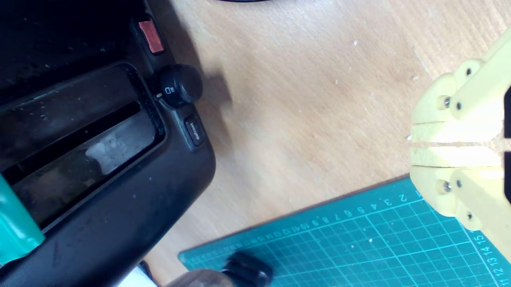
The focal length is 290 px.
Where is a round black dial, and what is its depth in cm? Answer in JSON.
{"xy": [180, 85], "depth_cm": 22.6}
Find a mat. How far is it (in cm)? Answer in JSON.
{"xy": [359, 247], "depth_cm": 31.0}
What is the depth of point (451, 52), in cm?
19.1
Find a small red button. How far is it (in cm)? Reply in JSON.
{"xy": [151, 36], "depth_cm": 22.9}
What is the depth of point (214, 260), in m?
0.45
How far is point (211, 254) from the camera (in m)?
0.45
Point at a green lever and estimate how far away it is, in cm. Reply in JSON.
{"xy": [16, 227], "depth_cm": 11.7}
